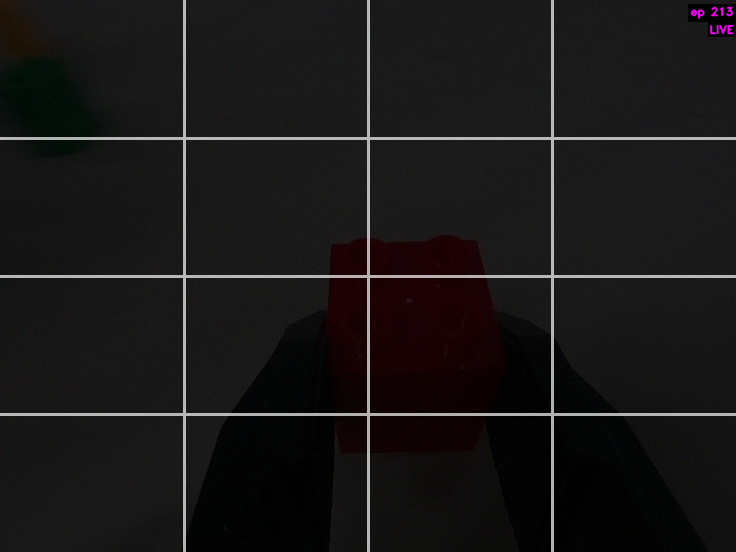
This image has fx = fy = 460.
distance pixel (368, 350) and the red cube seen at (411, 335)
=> Straight-line distance, pixel (368, 350) to the red cube seen at (411, 335): 0.8 cm.
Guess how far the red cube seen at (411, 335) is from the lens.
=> The distance from the camera to the red cube seen at (411, 335) is 7.8 cm.
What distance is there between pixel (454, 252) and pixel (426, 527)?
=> Going straight from pixel (454, 252) to pixel (426, 527) covers 5.1 cm.
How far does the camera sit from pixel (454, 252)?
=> The image puts pixel (454, 252) at a depth of 8.6 cm.
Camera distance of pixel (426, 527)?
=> The camera's distance to pixel (426, 527) comes out to 8.3 cm.
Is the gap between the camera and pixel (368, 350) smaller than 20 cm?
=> Yes.
